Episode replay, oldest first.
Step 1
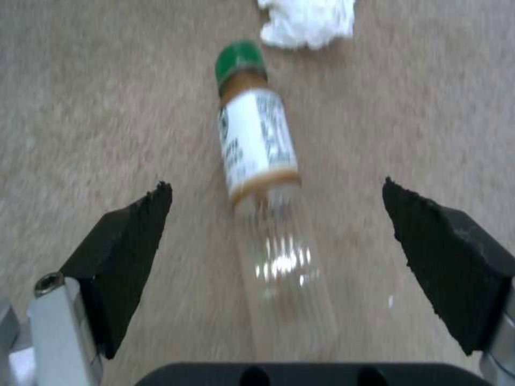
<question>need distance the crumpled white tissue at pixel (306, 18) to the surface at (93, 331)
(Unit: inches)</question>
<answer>9.1 in</answer>
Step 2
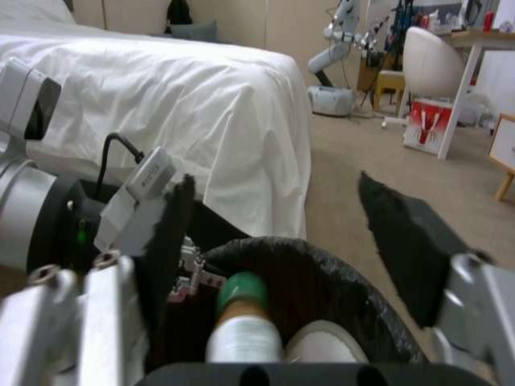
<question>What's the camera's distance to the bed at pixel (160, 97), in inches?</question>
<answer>20.7 in</answer>
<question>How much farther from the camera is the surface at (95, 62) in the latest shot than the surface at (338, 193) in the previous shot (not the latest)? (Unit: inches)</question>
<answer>13.1 in</answer>
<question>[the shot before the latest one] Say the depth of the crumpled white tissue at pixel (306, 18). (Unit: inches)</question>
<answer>9.0 in</answer>
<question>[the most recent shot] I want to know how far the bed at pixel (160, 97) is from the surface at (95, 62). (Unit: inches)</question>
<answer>6.3 in</answer>
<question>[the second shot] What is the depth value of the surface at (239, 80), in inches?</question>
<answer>20.1 in</answer>
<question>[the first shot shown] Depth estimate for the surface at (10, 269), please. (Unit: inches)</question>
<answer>7.5 in</answer>
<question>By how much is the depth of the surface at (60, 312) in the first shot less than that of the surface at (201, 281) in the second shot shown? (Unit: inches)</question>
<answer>8.9 in</answer>
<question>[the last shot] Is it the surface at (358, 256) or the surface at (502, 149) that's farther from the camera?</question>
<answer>the surface at (502, 149)</answer>
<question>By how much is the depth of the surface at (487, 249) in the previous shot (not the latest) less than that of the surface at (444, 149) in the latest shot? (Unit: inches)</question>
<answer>80.4 in</answer>
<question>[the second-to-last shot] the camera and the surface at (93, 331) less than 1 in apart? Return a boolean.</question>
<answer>false</answer>
